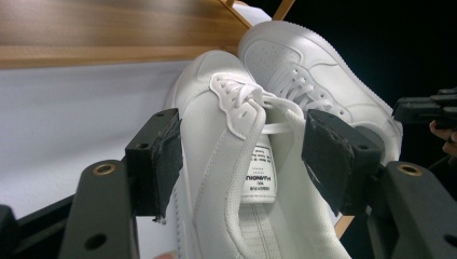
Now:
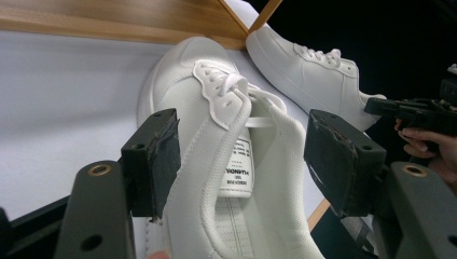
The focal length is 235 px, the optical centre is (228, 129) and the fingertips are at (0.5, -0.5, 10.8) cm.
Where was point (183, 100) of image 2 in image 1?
[202, 113]
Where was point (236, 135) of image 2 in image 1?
[253, 144]
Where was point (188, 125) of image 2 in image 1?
[208, 138]
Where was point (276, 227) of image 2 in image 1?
[302, 230]
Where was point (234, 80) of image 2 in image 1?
[248, 90]
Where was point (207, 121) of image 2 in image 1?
[225, 132]
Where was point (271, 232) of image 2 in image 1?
[297, 236]
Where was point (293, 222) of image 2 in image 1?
[318, 225]
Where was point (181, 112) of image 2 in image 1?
[201, 125]
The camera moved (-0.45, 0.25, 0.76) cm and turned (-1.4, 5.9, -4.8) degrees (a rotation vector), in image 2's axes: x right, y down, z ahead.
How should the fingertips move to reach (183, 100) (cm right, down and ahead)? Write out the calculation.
In image 1: (202, 113)
Lens distortion: small
Corrected for the turn = (202, 113) rotated by (1.4, -5.9, 4.8) degrees = (179, 104)
Shift in x = 179 - 183 = -4 px, too small to triangulate
Depth ≈ 18.2 cm
Right of the camera = (x - centre x) · depth / focal length = (183 - 228) · 18.2 / 235 = -3.5 cm
Down from the camera = (y - centre y) · depth / focal length = (100 - 129) · 18.2 / 235 = -2.2 cm
Offset = (right, down, depth) - fingertips = (-3.5, -2.2, 18.2) - (0.5, -0.5, 10.8) = (-4.0, -1.7, 7.4) cm
Between the fingers? no
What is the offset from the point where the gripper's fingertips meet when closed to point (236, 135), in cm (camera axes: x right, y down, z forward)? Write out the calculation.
In image 1: (253, 144)
Lens distortion: small
Corrected for the turn = (253, 144) rotated by (1.4, -5.9, 4.8) degrees = (228, 139)
Shift in x = 228 - 236 = -8 px, too small to triangulate
Depth ≈ 12.7 cm
Right of the camera = (x - centre x) · depth / focal length = (236 - 228) · 12.7 / 235 = 0.4 cm
Down from the camera = (y - centre y) · depth / focal length = (135 - 129) · 12.7 / 235 = 0.3 cm
Offset = (right, down, depth) - fingertips = (0.4, 0.3, 12.7) - (0.5, -0.5, 10.8) = (-0.1, 0.8, 1.9) cm
Between the fingers? no
